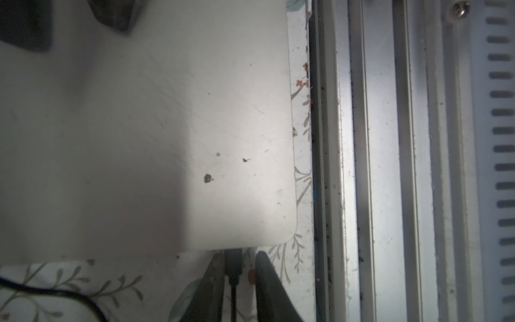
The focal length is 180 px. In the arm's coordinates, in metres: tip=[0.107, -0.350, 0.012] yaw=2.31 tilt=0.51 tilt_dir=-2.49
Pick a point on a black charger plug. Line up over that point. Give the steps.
Black charger plug: at (233, 263)
Going straight down, the gripper lands at: (245, 259)
Error right in the picture ≈ -0.007 m
Error up in the picture ≈ -0.002 m
Picture right, in the arm's axes = (cos(yaw), sin(yaw)) = (cos(2.31), sin(2.31)) = (-0.674, 0.739)
Picture up, in the arm's axes = (-sin(yaw), cos(yaw)) = (-0.739, -0.674)
Move = error right × picture right + error up × picture up = -0.007 × (-0.674, 0.739) + (-0.002) × (-0.739, -0.674) = (0.006, -0.004) m
Target = tip + move = (0.107, -0.350) + (0.006, -0.004) = (0.113, -0.354) m
Distance to move = √(0.006² + (-0.004)²) = 0.007 m
Lined up before moving (within 0.02 m)? 0.007 < 0.02, so yes
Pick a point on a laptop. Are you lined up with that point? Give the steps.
Laptop: at (139, 139)
Going straight down, the gripper lands at: (245, 259)
Error right in the picture ≈ -0.053 m
Error up in the picture ≈ 0.059 m
Picture right, in the arm's axes = (cos(yaw), sin(yaw)) = (cos(2.31), sin(2.31)) = (-0.674, 0.739)
Picture up, in the arm's axes = (-sin(yaw), cos(yaw)) = (-0.739, -0.674)
Move = error right × picture right + error up × picture up = -0.053 × (-0.674, 0.739) + 0.059 × (-0.739, -0.674) = (-0.008, -0.079) m
Target = tip + move = (0.107, -0.350) + (-0.008, -0.079) = (0.099, -0.429) m
Distance to move = √((-0.008)² + (-0.079)²) = 0.079 m
Lined up (within 0.02 m)? 0.079 ≥ 0.02, so no
